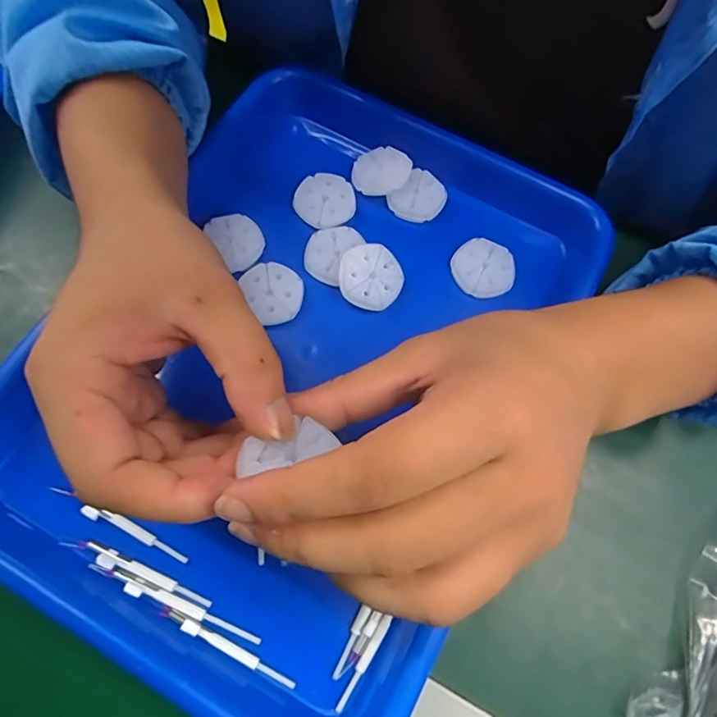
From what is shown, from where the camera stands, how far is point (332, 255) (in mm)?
296

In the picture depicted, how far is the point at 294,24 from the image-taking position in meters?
0.32

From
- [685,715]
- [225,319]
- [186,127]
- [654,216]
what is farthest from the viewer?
[654,216]

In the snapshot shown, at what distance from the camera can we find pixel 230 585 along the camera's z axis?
237mm

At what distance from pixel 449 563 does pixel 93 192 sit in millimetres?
205

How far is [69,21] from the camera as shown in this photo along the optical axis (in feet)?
0.74

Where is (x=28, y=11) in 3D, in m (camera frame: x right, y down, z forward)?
(-0.164, -0.172, 0.243)

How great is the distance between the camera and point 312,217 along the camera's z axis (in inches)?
11.97

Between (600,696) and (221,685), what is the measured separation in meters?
0.18

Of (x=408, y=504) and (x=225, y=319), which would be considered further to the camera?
(x=225, y=319)

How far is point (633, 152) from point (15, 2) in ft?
1.08

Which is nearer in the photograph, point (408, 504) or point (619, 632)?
point (408, 504)

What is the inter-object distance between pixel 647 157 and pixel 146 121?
264 millimetres

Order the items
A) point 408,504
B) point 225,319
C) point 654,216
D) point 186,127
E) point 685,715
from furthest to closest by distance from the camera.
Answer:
1. point 654,216
2. point 186,127
3. point 685,715
4. point 225,319
5. point 408,504

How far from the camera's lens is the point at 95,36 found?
0.23 m

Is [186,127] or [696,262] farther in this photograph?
[186,127]

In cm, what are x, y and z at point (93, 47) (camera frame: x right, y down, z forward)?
(-12.4, -14.5, 22.9)

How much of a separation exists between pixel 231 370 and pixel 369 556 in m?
0.08

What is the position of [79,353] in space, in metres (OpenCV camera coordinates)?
(-0.093, -0.002, 0.163)

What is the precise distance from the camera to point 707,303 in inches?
8.29

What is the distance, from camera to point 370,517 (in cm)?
14.4

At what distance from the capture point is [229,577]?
0.782 feet

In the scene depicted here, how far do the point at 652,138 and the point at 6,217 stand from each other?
0.39 metres
